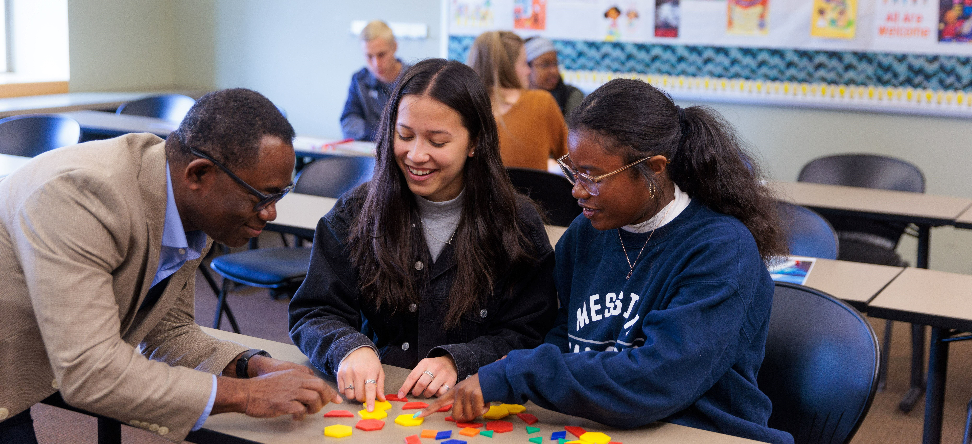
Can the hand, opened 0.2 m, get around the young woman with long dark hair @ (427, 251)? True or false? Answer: false
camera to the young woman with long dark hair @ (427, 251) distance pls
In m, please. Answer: 1.81 m
